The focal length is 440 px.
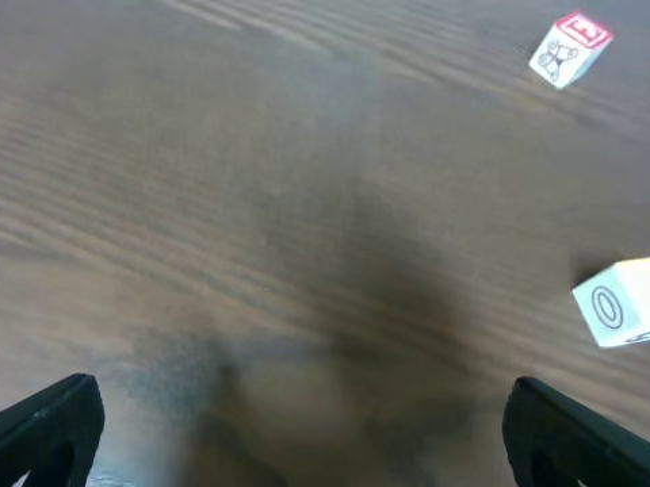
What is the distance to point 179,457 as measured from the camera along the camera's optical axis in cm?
15.8

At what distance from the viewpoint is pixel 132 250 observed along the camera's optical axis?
194 millimetres

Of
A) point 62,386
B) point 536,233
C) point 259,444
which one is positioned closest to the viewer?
point 62,386

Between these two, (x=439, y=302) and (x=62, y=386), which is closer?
(x=62, y=386)

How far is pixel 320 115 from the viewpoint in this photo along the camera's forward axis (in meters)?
0.253

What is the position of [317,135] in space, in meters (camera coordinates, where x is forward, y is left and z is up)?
(0.246, 0.005, 0.060)

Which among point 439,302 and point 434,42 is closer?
point 439,302

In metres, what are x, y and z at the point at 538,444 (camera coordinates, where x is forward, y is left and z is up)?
(0.085, -0.040, -0.038)

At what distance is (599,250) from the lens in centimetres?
23.8

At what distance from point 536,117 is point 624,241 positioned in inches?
3.61

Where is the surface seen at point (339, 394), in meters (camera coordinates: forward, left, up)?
(0.179, -0.005, -0.061)

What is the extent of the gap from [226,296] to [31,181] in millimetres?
112

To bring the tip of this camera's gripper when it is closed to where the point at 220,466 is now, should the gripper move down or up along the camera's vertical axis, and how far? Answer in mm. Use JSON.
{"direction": "down", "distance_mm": 48}

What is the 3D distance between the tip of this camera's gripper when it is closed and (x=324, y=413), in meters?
0.087

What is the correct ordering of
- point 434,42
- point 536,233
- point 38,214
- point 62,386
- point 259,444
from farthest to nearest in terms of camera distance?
point 434,42
point 536,233
point 38,214
point 259,444
point 62,386

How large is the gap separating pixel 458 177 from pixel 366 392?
0.428ft

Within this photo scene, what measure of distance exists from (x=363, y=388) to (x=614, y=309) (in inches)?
4.59

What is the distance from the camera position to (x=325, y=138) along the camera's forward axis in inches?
9.66

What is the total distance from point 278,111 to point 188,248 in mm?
99

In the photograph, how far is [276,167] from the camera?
9.07 inches

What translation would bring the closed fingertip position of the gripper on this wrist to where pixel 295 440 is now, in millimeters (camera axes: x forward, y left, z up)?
(73, 5, -42)

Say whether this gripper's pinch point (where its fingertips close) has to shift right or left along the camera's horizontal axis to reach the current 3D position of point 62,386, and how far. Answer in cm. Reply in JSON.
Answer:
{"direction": "left", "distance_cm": 4.4}

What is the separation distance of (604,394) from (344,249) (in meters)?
0.131

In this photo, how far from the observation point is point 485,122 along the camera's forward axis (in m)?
0.273

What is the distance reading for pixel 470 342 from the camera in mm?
200

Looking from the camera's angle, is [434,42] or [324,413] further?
[434,42]

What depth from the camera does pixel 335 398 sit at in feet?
0.585
